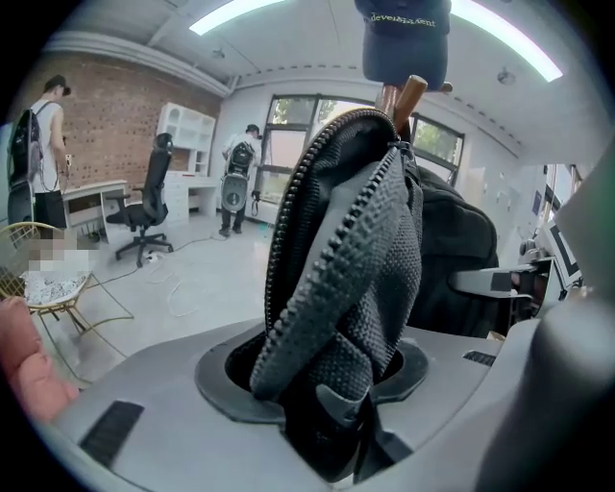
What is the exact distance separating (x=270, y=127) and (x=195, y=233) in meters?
2.34

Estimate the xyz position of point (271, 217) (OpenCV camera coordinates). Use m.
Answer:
(-0.720, -0.514, 2.551)

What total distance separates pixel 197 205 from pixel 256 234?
168.5 cm

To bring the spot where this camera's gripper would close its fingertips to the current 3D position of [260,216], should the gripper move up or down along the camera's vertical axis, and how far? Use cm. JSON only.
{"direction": "up", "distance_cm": 60.1}

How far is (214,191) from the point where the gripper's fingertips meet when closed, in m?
3.06

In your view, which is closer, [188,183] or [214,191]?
[188,183]

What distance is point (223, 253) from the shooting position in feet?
4.91

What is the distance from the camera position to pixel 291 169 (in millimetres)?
2502

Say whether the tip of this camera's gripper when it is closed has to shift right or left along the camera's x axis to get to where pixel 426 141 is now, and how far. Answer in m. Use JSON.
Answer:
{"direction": "right", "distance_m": 1.878}

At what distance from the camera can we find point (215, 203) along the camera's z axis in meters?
2.46

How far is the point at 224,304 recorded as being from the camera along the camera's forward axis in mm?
905

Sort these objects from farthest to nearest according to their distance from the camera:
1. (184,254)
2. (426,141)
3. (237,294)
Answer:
1. (426,141)
2. (184,254)
3. (237,294)

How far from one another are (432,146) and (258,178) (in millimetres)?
3244

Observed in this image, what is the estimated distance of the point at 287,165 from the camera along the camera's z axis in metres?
2.51

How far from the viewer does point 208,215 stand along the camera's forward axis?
2.49 m

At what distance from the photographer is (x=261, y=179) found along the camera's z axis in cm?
271.5

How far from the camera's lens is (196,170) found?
2.18m

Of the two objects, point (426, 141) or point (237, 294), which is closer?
point (237, 294)

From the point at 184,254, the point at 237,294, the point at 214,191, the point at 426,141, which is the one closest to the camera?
the point at 237,294

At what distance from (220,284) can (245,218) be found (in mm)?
1934

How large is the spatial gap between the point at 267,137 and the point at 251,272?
2589 millimetres

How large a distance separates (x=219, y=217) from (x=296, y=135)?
7.004 ft

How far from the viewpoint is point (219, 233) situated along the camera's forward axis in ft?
6.25

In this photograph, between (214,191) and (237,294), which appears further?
(214,191)

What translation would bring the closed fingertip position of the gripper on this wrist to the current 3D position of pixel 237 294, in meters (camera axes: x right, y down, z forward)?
(-0.576, 0.324, 0.914)

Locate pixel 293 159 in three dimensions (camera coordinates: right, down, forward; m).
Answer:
(-0.326, -1.590, 2.440)

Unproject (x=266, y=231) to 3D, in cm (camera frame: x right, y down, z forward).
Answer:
(-75.8, -25.3, 239.9)
